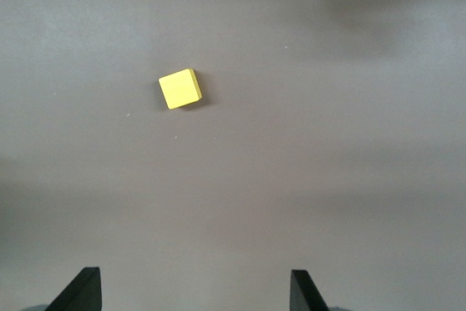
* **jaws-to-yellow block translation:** left: 0.047 meters, up: 0.131 meters, forward: 0.347 meters
